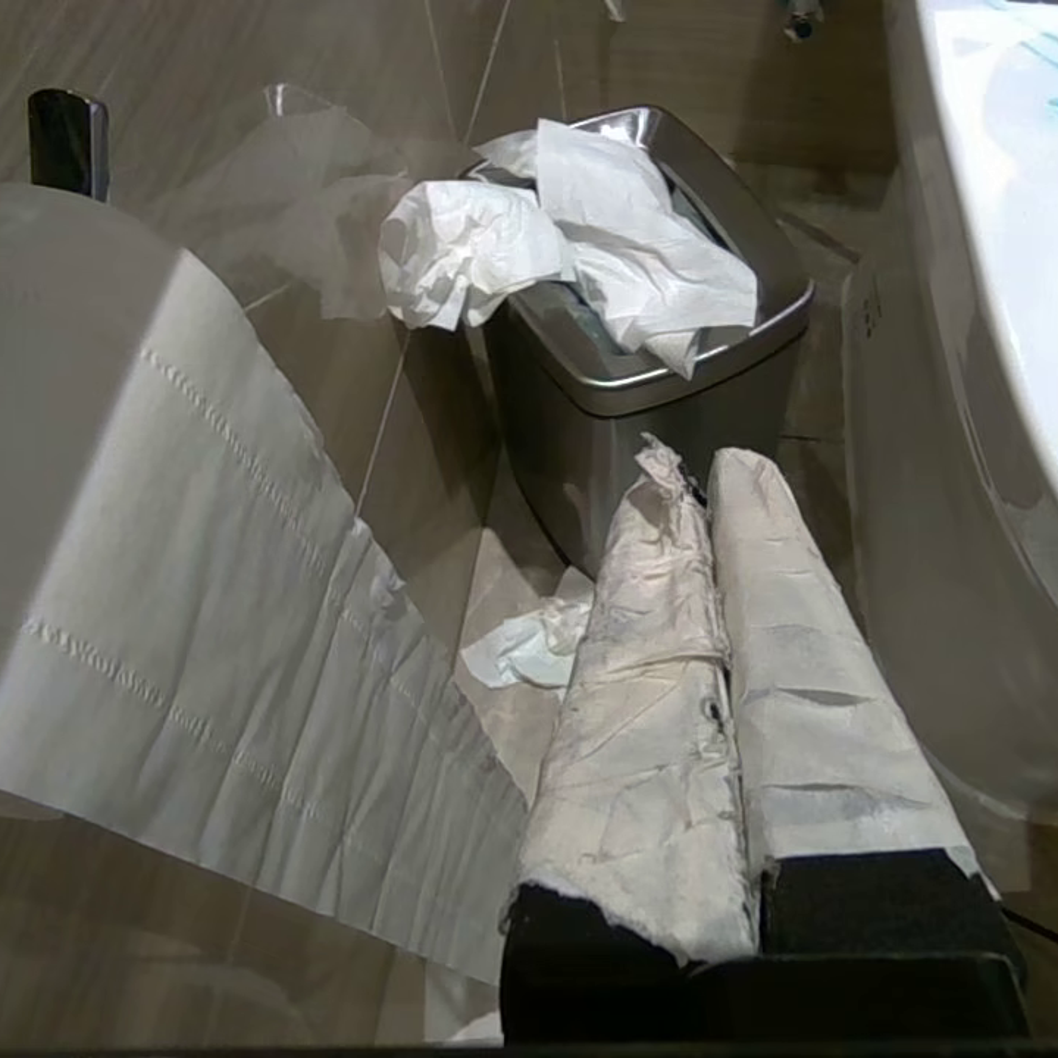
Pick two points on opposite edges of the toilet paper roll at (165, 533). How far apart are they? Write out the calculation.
Physical span ≈ 10.1 cm
Opposite edges: (75, 816), (239, 306)
Apparent span = √((239 − 75)² + (816 − 306)²) = 536 px
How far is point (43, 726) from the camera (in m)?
0.15
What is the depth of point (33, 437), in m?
0.16
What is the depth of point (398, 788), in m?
0.35
